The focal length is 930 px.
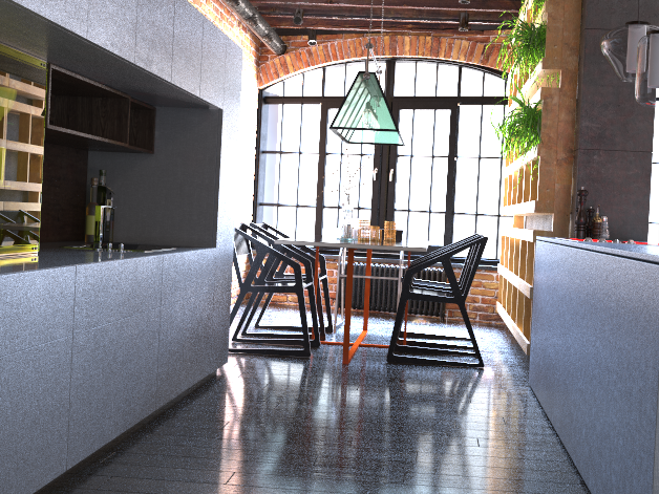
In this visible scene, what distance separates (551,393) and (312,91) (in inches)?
1660

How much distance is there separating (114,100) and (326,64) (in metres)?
4.81

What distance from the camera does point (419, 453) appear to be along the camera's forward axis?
359cm

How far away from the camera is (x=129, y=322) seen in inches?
140

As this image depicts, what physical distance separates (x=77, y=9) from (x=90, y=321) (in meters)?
1.01

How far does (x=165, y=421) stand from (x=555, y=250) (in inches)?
75.6

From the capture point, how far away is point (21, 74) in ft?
10.8

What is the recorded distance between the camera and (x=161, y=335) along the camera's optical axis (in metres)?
3.97

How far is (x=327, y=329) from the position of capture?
7.13 metres

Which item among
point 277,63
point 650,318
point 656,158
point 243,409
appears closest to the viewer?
point 650,318

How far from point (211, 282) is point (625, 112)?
246cm

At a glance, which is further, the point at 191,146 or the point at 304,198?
the point at 304,198

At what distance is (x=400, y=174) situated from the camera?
1799 inches

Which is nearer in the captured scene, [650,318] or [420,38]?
[650,318]

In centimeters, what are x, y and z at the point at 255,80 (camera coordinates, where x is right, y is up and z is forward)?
(-72, 164, 915)

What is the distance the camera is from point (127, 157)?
4.91 m

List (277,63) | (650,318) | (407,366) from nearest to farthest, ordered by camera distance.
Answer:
(650,318) → (407,366) → (277,63)

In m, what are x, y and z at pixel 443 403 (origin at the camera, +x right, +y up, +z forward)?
(0.56, -0.77, 4.59)

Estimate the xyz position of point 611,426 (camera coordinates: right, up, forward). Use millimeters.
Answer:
(858, -546, 2807)

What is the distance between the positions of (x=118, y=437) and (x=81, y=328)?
2.42 ft

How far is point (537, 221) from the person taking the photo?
7047 mm

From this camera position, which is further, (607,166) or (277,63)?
(277,63)

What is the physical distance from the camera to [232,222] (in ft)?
17.1
